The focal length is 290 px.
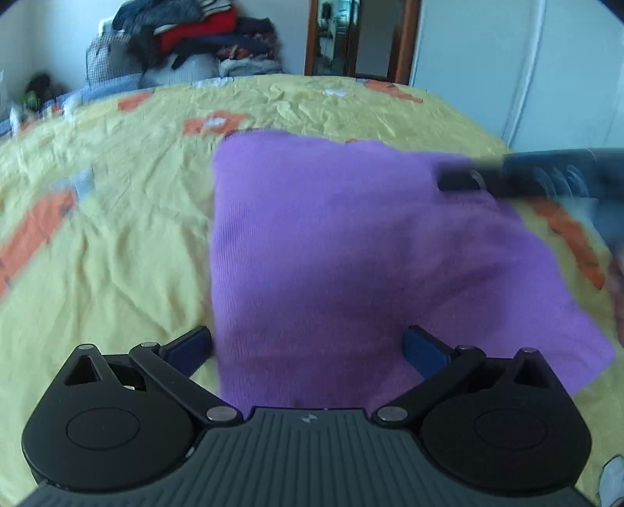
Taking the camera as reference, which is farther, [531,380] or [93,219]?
[93,219]

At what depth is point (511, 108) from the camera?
595mm

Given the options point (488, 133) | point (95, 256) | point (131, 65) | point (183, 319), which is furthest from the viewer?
point (131, 65)

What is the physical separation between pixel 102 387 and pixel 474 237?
21.2 centimetres

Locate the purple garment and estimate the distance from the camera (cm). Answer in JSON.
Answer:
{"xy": [351, 254], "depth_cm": 15.6}

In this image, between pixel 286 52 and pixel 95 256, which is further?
pixel 286 52

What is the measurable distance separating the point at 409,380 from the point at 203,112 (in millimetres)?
450

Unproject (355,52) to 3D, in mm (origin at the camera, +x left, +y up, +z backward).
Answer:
(-635, 2861, -3192)

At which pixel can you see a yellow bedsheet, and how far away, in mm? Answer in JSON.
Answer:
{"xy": [116, 242], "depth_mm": 188}

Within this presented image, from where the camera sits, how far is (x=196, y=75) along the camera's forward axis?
1.491 meters

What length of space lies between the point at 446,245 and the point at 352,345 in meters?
0.094

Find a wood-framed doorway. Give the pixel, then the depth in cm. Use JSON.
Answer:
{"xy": [359, 39], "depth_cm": 306.1}

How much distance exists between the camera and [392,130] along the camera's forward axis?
1.193 ft

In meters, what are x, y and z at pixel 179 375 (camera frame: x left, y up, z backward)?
(0.037, -0.033, -0.074)

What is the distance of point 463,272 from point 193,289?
0.161 metres

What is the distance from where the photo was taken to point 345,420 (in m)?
0.059

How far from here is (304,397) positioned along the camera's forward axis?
0.349 ft

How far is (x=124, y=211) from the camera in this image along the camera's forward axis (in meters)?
0.214

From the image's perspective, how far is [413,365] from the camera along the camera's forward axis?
0.389ft

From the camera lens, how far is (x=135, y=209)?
0.710 feet
